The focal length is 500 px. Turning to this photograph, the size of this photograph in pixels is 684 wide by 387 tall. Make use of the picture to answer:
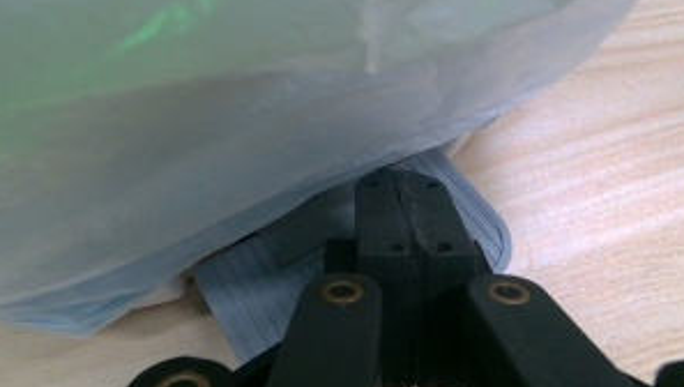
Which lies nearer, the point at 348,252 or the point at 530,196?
the point at 348,252

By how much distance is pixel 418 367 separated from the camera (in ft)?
0.255

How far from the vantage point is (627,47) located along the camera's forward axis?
0.601 ft

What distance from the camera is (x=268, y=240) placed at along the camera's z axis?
0.324ft

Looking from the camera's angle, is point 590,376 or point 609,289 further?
point 609,289

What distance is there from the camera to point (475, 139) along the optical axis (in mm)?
151

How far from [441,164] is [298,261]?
0.136ft

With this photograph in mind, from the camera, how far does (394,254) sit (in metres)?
0.075

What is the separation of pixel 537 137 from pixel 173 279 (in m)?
0.114

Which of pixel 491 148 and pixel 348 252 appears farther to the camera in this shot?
pixel 491 148

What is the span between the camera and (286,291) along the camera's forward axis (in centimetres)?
9.6

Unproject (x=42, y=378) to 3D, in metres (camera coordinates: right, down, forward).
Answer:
(-0.063, 0.039, 0.106)

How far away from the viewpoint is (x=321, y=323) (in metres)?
0.063

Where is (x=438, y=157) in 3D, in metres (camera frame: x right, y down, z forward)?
(0.023, -0.008, 0.118)

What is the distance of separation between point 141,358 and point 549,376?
0.078 metres

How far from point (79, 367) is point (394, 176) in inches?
3.07

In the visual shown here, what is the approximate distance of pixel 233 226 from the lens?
0.288 feet
